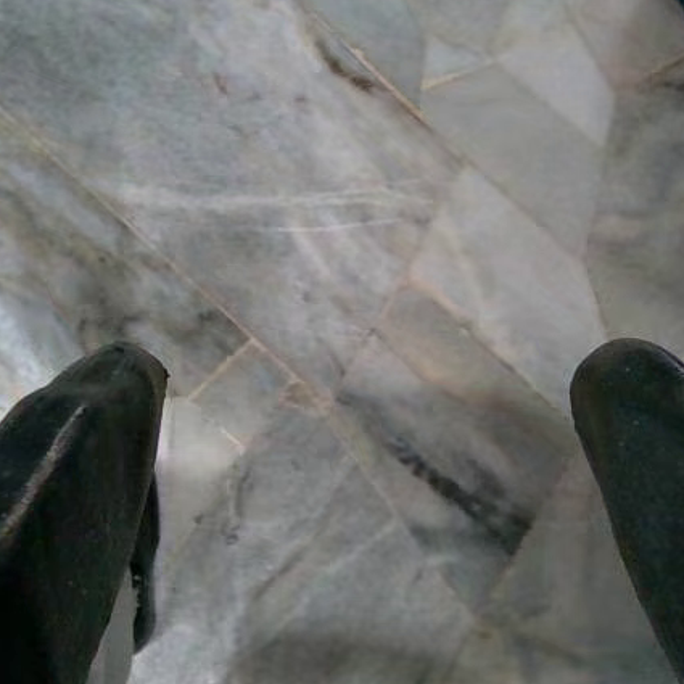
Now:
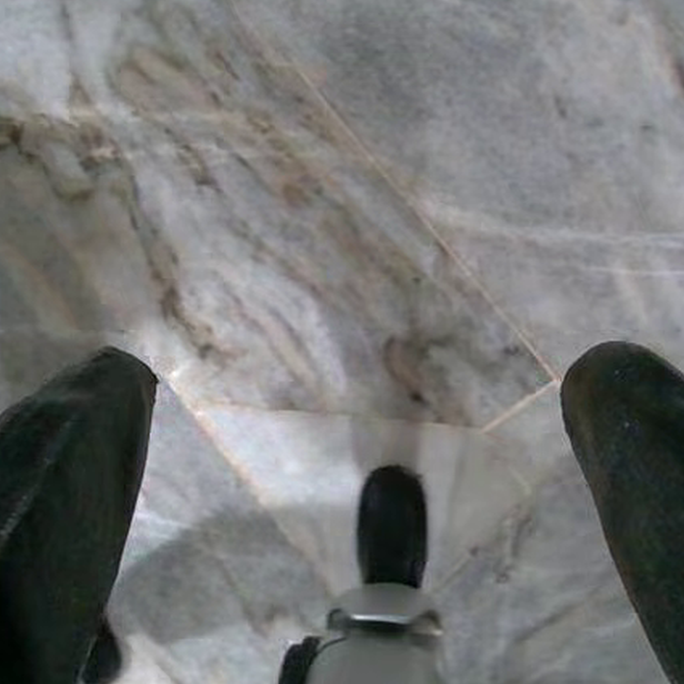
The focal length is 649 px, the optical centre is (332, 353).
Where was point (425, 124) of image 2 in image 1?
[90, 106]
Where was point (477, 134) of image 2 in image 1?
[143, 113]
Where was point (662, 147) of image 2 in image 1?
[316, 115]
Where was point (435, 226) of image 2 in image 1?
[113, 204]
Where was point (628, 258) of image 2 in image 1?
[301, 217]
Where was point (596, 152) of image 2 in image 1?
[258, 123]
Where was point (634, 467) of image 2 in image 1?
on the gripper
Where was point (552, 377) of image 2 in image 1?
[249, 336]
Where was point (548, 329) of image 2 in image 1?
[238, 291]
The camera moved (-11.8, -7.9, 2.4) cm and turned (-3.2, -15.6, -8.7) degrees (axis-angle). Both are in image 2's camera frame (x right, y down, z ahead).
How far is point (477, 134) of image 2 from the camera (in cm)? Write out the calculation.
Same point in image 1: (143, 113)
Lens distortion: small
With the camera's turn undone = (143, 113) rotated by (3.2, 15.6, 8.7) degrees = (362, 67)
Disparity in x = 362 - 477 = -115 px
Pixels from centre = 362 - 332 = 30 px
Depth = (focal length * move right - pixels from centre * move ahead) / disparity = (649 * (-11.8) - 30 * 2.4) / (-115) = (-7658.2 - 72) / (-115) = -7730.2 / (-115) = 67.2 cm
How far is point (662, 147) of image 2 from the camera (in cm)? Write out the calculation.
Same point in image 1: (316, 115)
Lens distortion: small
With the camera's turn undone = (316, 115) rotated by (3.2, 15.6, 8.7) degrees = (539, 77)
Disparity in x = 539 - 662 = -123 px
Pixels from centre = 539 - 332 = 207 px
Depth = (focal length * move right - pixels from centre * move ahead) / disparity = (649 * (-11.8) - 207 * 2.4) / (-123) = (-7658.2 - 496.8) / (-123) = -8155 / (-123) = 66.3 cm
